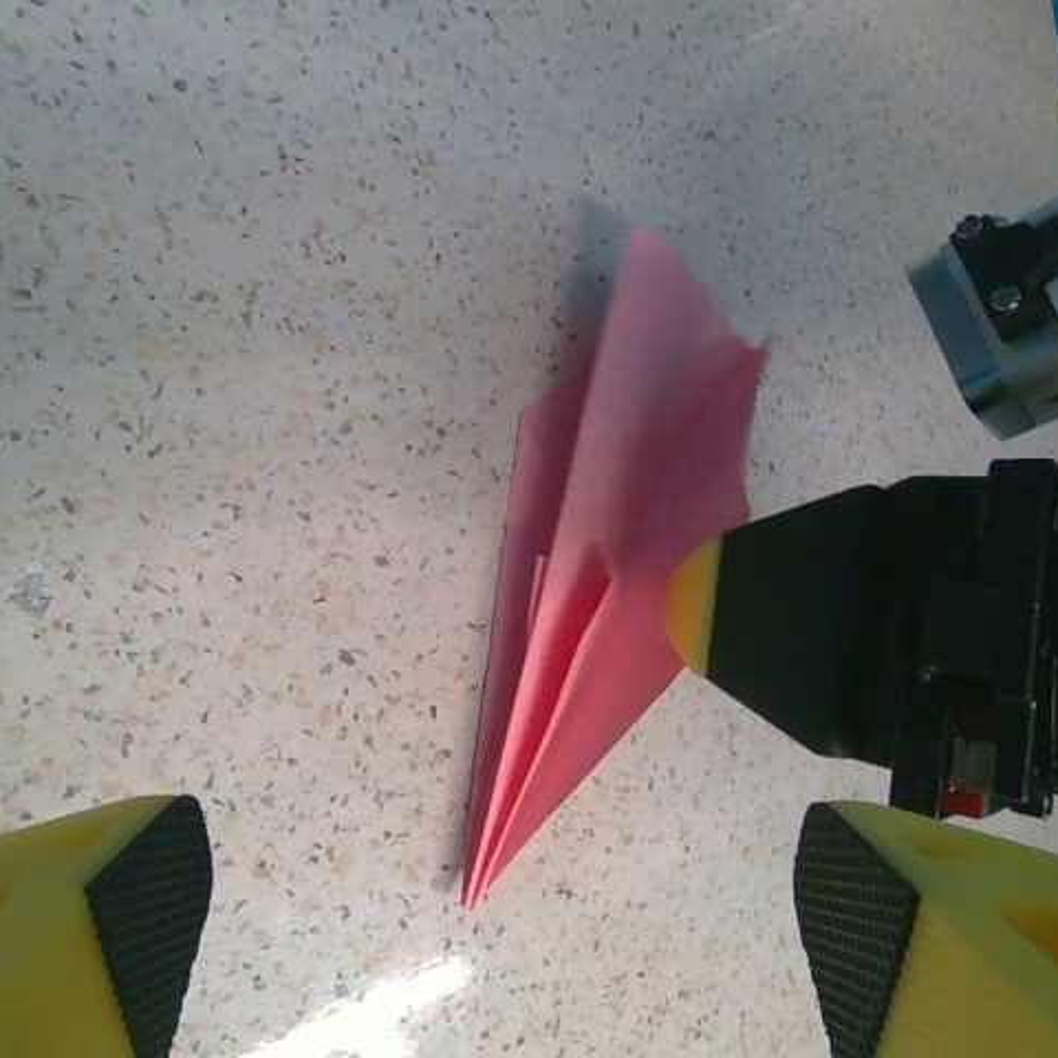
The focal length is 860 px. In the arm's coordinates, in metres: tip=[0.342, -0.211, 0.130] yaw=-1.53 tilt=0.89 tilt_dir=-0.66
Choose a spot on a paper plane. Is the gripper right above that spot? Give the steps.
Paper plane: at (605, 519)
Where the gripper would land: (167, 755)
Offset right in the image ~ 0.128 m
Offset up in the image ~ 0.065 m
Image right, in the arm's axes = (cos(yaw), sin(yaw)) = (cos(-1.53), sin(-1.53)) = (0.041, -0.999)
Image up, in the arm's axes = (-sin(yaw), cos(yaw)) = (0.999, 0.041)
Move = offset right * image right + offset up * image up = 0.128 * (0.041, -0.999) + 0.065 * (0.999, 0.041) = (0.070, -0.125) m
Goal = tip + move = (0.342, -0.211) + (0.070, -0.125) = (0.412, -0.336) m
Length of the move = sqrt(0.070**2 + (-0.125)**2) = 0.143 m
Lined up (within 0.02 m)? 0.143 >= 0.02, so no
